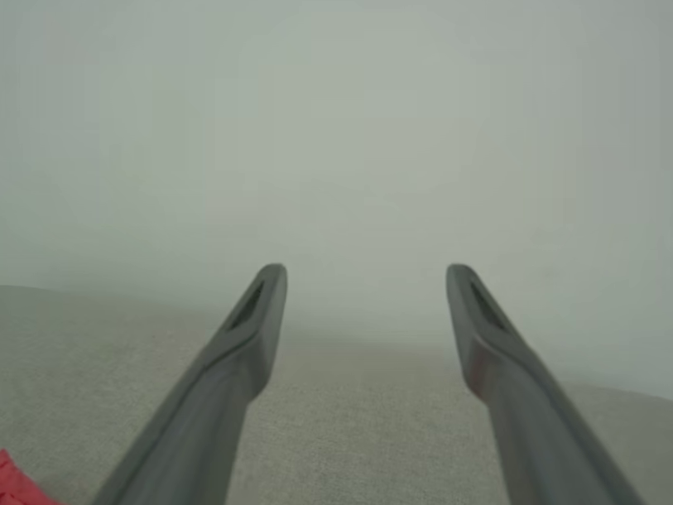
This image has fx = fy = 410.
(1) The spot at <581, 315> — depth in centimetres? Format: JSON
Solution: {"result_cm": 54.3}
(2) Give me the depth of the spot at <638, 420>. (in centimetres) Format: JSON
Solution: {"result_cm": 38.6}
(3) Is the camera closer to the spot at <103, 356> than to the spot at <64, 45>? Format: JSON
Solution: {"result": true}
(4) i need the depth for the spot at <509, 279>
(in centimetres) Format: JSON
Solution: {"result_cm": 55.8}
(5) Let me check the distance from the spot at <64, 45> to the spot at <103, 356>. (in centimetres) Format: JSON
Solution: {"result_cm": 51.4}
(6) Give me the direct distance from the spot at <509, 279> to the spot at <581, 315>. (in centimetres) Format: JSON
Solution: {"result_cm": 11.2}
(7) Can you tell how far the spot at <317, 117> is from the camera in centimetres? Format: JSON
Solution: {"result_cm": 56.3}
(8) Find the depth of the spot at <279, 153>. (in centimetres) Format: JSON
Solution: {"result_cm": 59.9}
